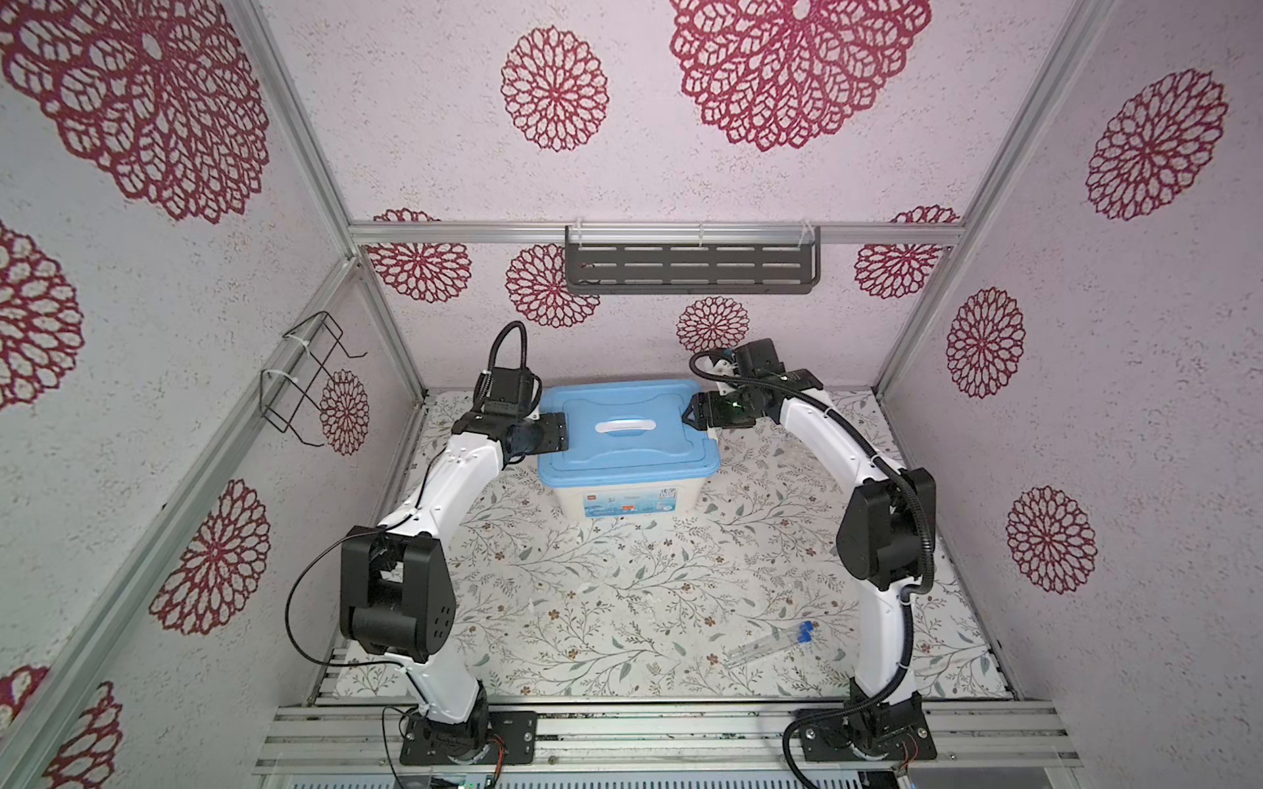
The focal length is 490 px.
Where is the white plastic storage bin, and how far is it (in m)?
(664, 498), 0.946 m
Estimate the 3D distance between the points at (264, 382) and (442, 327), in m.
0.448
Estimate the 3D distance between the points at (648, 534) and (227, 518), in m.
0.676
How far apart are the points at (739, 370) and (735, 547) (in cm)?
36.8
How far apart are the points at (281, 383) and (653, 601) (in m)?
0.707
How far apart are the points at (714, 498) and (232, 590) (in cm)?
82.6
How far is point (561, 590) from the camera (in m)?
0.910
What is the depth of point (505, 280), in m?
1.044
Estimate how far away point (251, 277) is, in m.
0.729
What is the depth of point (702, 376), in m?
0.769
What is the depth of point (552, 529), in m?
0.991
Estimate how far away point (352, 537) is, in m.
0.470
